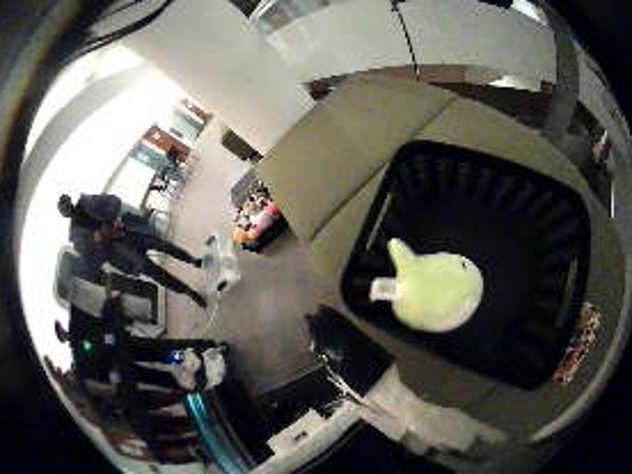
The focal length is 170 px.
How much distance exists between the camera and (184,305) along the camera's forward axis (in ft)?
6.175

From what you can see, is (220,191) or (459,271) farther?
(220,191)

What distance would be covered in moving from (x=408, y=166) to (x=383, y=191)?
0.096 m

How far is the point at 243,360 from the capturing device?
106.7 cm

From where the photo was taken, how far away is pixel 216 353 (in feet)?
3.075

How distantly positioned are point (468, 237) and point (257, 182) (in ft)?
4.567

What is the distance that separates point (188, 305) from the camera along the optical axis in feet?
5.870

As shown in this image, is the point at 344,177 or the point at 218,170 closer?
the point at 344,177

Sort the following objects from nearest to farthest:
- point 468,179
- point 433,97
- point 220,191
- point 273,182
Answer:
point 468,179 < point 433,97 < point 273,182 < point 220,191

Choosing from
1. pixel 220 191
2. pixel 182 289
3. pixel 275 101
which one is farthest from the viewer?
pixel 220 191

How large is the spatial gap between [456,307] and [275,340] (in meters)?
1.079

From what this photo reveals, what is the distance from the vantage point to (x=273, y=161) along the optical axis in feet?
2.442

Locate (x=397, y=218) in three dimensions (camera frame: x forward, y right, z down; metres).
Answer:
(0.350, 0.176, -0.039)

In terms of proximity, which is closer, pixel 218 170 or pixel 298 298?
pixel 298 298

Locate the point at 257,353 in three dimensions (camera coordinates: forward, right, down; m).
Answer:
(1.020, -0.410, 0.798)

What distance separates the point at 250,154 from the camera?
192.1cm

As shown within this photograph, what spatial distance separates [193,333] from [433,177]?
244.1cm

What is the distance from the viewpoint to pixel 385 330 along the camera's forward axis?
19.2 cm

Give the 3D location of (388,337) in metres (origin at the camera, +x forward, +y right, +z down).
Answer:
(0.307, 0.145, 0.210)

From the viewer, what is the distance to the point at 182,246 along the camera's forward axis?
105.92 inches

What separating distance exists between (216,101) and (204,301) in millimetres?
1761

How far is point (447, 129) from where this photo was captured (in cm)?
34.7

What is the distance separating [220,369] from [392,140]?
4.931 ft
